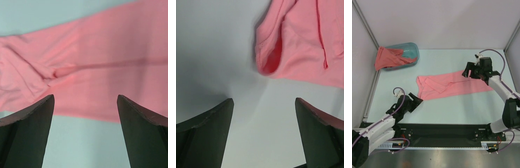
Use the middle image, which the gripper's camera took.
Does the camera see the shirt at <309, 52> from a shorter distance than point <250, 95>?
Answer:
Nope
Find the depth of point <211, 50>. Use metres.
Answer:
Approx. 0.129 m
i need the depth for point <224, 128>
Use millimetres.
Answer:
Approx. 118 mm
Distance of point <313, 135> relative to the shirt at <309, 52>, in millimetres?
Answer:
Approx. 161 mm
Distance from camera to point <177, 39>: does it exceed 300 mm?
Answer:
Nope
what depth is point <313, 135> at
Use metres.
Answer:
Approx. 0.094 m
